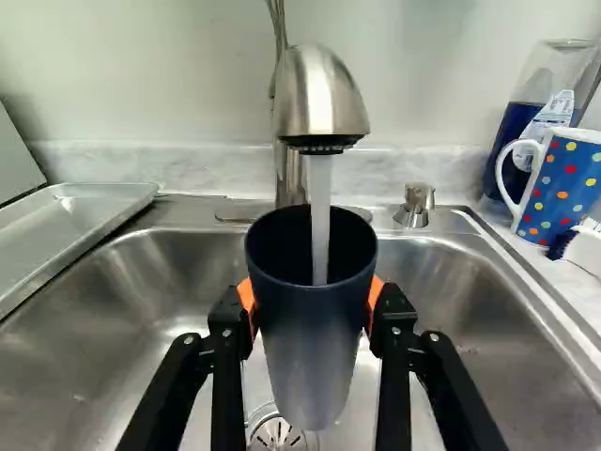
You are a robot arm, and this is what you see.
Query: Nearer to camera: the tray located at column 69, row 229, or the spot at column 100, row 414? Tell me briefly.
Result: Closer: the spot at column 100, row 414
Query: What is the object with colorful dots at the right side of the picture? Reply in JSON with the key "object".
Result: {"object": "mug"}
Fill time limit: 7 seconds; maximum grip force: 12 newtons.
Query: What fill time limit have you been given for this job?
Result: 7 seconds
Query: Estimate how far from the lens the sink located at column 123, row 309 is. (Unit: metres) Answer in a sentence.
Result: The sink located at column 123, row 309 sits about 0.332 meters away.
Query: How far into the scene is the spot at column 247, row 222, counting from the camera? (Unit: metres) Tell me briefly.
Result: 0.357 meters, roughly.
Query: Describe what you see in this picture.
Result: A gripper holds a dark tumbler under running water from a faucet over a stainless steel sink, with a flat metal tray on the left and a polka-dot mug on the right.
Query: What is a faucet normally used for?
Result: Dispensing water
